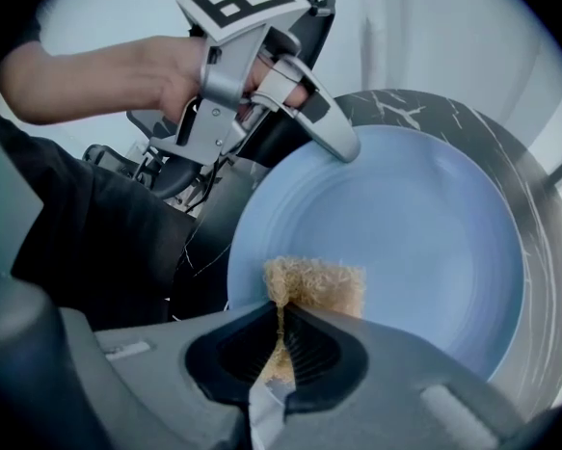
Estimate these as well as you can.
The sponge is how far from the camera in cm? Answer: It's about 10.4 centimetres away.
